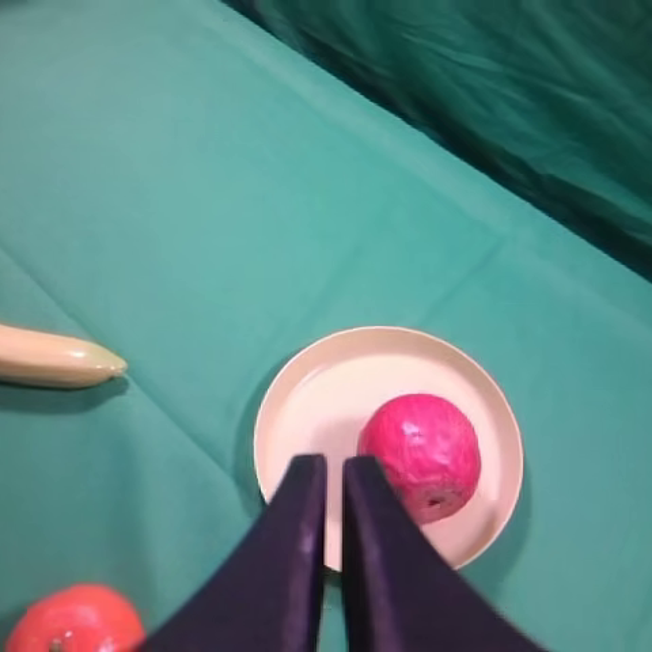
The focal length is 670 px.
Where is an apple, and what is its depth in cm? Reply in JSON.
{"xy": [420, 438], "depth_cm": 40.1}
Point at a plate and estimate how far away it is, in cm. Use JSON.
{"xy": [326, 393], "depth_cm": 49.4}
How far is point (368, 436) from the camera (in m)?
0.414
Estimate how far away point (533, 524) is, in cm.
45.3
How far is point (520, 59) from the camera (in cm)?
55.9
